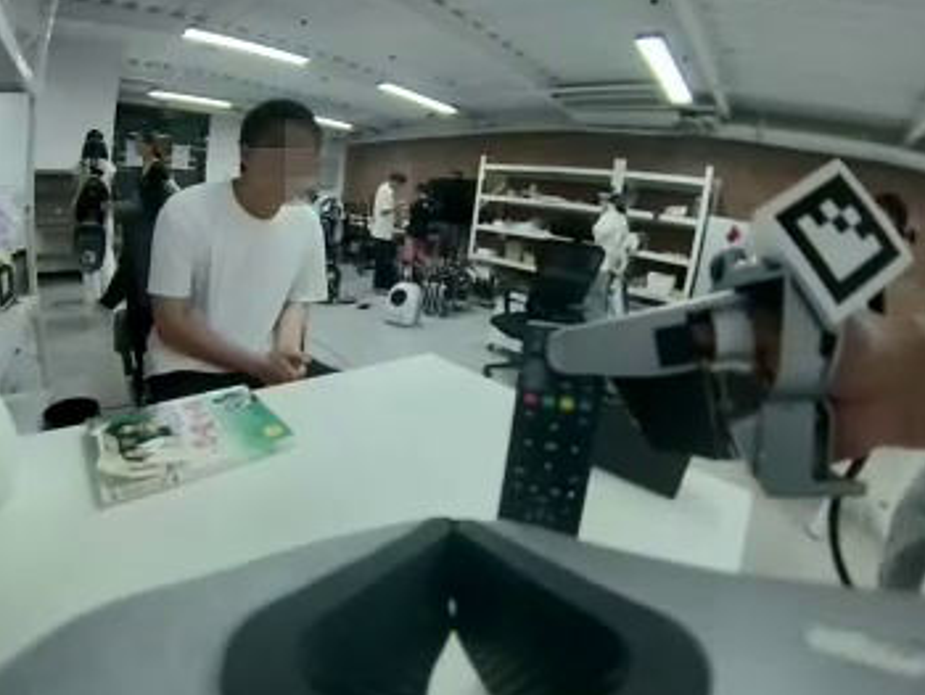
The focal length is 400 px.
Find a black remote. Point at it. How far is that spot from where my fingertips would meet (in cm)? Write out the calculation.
Where the fingertips would meet: pixel (463, 504), depth ≈ 11.0 cm
Black remote: pixel (551, 455), depth ≈ 21.2 cm
Ahead = object depth - fingertip depth = 21.2 - 11.0 = 10.2 cm
Right of the fingertips ≈ 5.6 cm
Down from the fingertips ≈ 2.2 cm
Distance = sqrt(ahead^2 + right^2 + down^2) = sqrt(10.2^2 + 5.6^2 + 2.2^2) = 11.8 cm
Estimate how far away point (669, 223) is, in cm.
387.7
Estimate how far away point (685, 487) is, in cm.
43.4
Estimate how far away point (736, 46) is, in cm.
238.2
